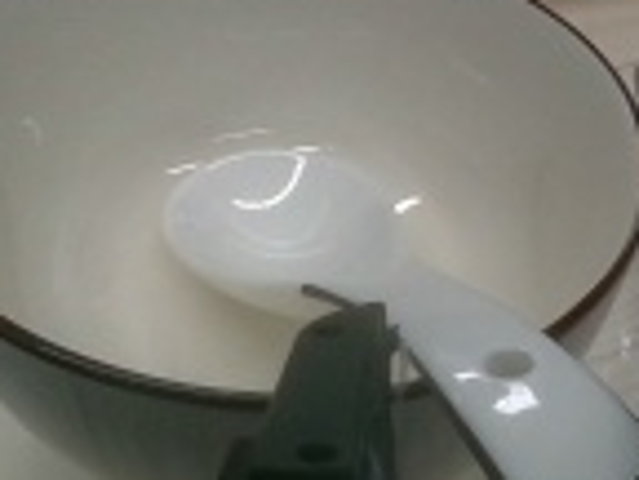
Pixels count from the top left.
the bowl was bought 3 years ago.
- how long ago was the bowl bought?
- it was bought 3 years ago.
- Tell me whether pixel [530, 424] is closer to the camera than pixel [68, 24].
- yes
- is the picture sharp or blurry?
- it's pretty blurry and low-res, with soft edges throughout.
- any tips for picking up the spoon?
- grip it firmly by the handle, since its glossy surface could be slippery.
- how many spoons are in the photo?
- there's just one spoon.
- distance from camera to the white spoon located at [410, 313]? Give it in meters. Reply in plain English.
- The camera is 0.107m from the white spoon located at [410, 313].
